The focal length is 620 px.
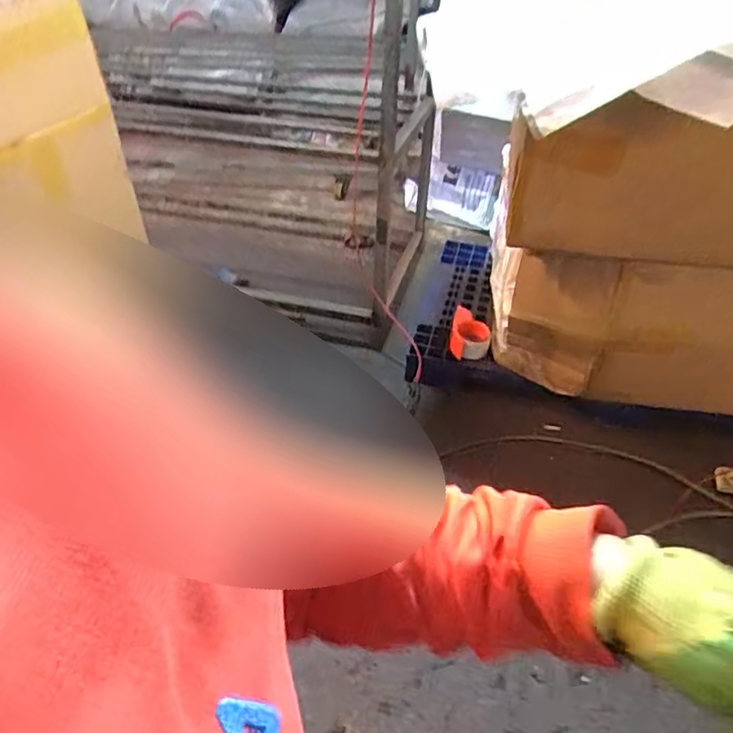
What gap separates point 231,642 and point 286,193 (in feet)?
7.498

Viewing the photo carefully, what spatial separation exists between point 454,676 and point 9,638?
3.286 ft

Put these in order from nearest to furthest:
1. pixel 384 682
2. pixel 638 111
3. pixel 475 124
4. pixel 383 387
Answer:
1. pixel 638 111
2. pixel 384 682
3. pixel 383 387
4. pixel 475 124

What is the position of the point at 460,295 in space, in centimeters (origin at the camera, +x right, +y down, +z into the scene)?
(30.0, -22.5, 197.0)

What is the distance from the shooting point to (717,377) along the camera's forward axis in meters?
1.302

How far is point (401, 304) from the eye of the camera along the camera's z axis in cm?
205.8

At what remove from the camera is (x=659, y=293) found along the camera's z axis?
121.6 centimetres

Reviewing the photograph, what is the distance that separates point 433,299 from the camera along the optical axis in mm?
2010

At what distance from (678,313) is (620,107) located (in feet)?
1.610

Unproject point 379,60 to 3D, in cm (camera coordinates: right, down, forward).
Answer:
(4.0, -96.5, 195.3)

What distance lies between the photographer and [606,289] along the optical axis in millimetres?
1255

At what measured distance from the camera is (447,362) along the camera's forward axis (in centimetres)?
154.9

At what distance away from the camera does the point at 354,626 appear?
1.189 ft

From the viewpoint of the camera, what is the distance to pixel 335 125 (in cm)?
154.9

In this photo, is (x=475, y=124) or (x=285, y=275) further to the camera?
(x=285, y=275)

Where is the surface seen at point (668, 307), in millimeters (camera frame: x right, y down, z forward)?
(601, -118, 1229)

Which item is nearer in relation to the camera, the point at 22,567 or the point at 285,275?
the point at 22,567

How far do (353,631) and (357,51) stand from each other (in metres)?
2.101

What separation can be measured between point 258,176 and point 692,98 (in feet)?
5.915

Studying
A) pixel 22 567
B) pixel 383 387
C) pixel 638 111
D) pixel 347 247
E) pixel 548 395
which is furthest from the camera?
pixel 347 247

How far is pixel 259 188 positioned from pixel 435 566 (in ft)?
7.325

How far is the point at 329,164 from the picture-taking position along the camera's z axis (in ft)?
7.359
